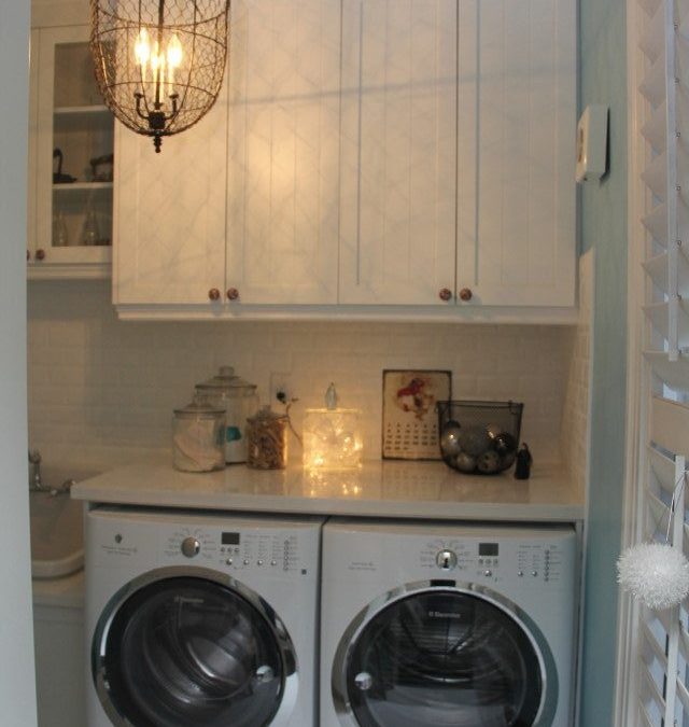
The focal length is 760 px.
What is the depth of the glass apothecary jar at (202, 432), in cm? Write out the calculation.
Edges: (199, 401), (199, 473)
True size ≈ 22.1 cm
Size in the image = 473 - 401 = 72 px
Depth = focal length × true size / size in the image = 760 × 22.1 / 72 = 233.3 cm
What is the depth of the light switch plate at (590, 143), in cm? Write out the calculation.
Edges: (593, 104), (591, 181)
True size ≈ 18.1 cm
Size in the image = √((593 - 591)² + (181 - 104)²) = 77 px
Depth = focal length × true size / size in the image = 760 × 18.1 / 77 = 178.6 cm
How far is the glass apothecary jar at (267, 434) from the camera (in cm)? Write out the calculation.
Edges: (267, 406), (264, 470)
True size ≈ 19.9 cm
Size in the image = √((267 - 264)² + (470 - 406)²) = 64 px
Depth = focal length × true size / size in the image = 760 × 19.9 / 64 = 236.3 cm
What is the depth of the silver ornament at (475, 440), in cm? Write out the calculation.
Edges: (475, 426), (475, 456)
True size ≈ 9.2 cm
Size in the image = 456 - 426 = 30 px
Depth = focal length × true size / size in the image = 760 × 9.2 / 30 = 233.1 cm
